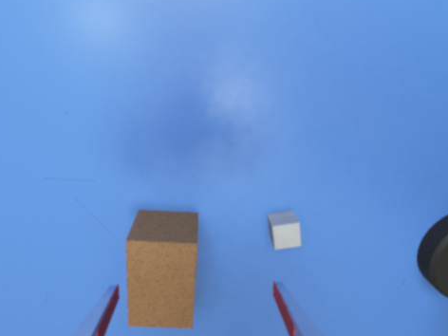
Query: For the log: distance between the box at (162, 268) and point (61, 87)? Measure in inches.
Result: About 6.3 in apart.
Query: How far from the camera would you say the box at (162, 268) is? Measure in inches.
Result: Close to 9.1 in.
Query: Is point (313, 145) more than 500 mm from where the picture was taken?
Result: no
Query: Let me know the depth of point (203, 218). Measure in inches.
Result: 10.8 in from the camera.
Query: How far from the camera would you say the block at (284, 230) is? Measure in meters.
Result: Roughly 0.256 m from the viewpoint.
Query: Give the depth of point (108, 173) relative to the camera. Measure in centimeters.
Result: 25.2 cm.
